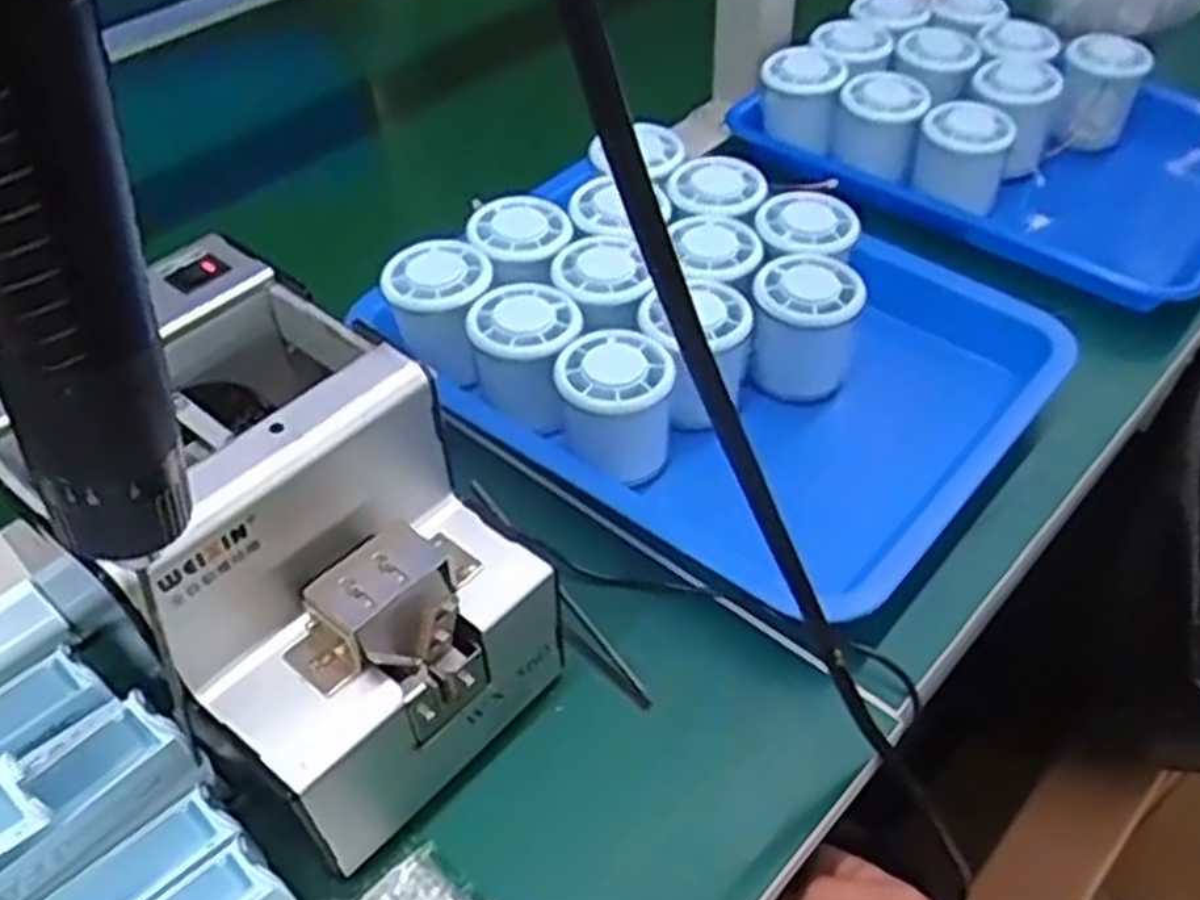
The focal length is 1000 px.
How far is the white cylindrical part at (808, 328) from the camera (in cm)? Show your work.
Edges: (808, 253), (808, 402)
Physical size ≈ 8.1 cm
Size in the image = 402 − 253 = 149 px
Distance = focal length × physical size / size in the image = 1000 × 8.1 / 149 = 54.4 cm
